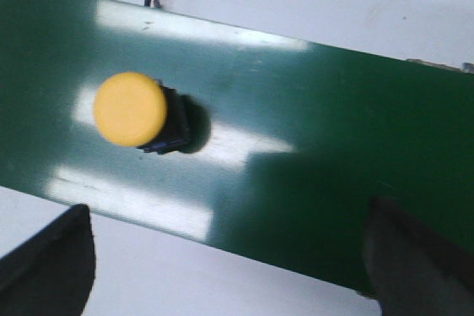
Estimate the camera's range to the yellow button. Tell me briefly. 18.9 cm from the camera.
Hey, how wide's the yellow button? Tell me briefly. About 3.4 cm.
